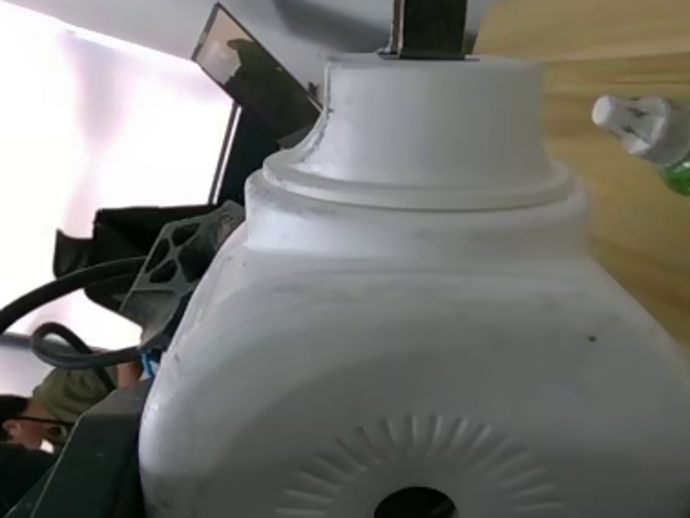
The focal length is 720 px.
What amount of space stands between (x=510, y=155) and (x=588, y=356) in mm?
20

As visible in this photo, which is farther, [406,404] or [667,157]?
[667,157]

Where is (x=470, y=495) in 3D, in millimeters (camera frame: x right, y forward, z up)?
(12, 66, -22)

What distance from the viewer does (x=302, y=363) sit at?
0.200 ft

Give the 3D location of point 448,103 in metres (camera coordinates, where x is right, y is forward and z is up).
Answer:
(0.009, 0.065, 0.014)

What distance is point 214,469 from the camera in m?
0.06

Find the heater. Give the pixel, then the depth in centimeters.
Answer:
[424, 493], 6.9 centimeters

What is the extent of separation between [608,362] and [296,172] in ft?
0.11

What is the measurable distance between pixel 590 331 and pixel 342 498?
0.089 ft

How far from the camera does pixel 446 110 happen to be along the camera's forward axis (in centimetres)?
6.5

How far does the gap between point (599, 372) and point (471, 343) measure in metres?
0.01

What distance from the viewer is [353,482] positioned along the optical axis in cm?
6.5

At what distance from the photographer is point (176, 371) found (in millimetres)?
64

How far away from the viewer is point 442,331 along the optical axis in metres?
0.06

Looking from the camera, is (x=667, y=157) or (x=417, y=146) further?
(x=667, y=157)

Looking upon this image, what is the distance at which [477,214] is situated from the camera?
0.06 metres

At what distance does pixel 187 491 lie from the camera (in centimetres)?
6.4
